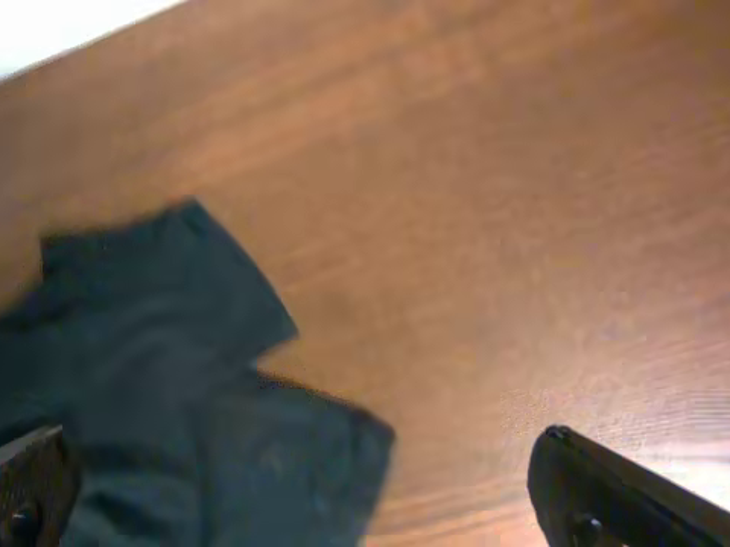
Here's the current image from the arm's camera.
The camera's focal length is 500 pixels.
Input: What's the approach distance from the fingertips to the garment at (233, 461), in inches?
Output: Around 7.0 inches forward.
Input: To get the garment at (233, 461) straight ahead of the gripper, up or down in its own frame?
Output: Shift down.
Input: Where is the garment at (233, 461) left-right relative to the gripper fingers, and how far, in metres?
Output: Estimate: 0.047 metres left.
